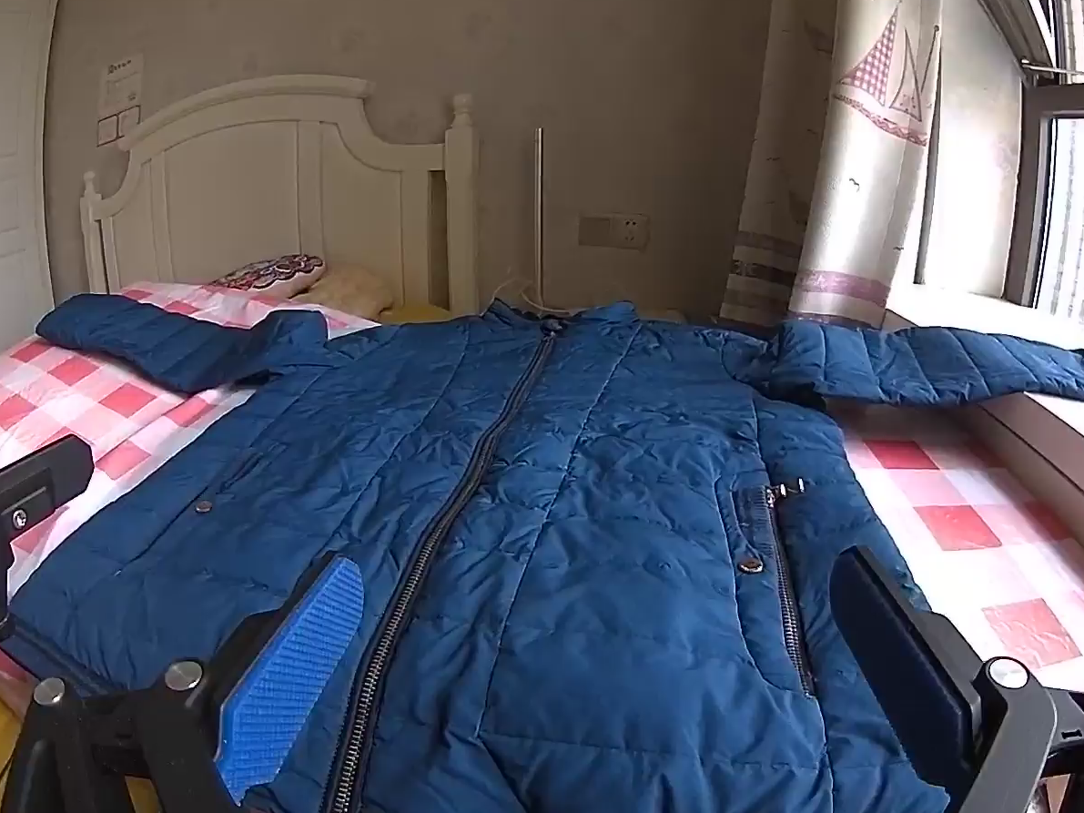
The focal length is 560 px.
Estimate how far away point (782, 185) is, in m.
1.020
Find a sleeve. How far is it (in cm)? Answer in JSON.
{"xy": [920, 366], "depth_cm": 49.2}
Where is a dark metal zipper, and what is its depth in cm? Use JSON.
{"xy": [359, 715], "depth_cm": 17.8}
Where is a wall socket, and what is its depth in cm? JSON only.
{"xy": [622, 230], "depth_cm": 138.1}
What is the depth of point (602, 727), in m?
0.177
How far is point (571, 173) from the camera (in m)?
1.329
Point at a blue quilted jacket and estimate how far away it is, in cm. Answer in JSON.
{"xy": [596, 674], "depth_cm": 19.8}
